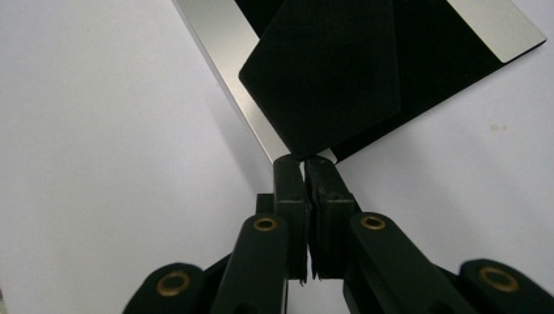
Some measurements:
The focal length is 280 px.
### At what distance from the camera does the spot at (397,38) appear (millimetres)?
155

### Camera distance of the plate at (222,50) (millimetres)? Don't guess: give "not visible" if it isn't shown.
161

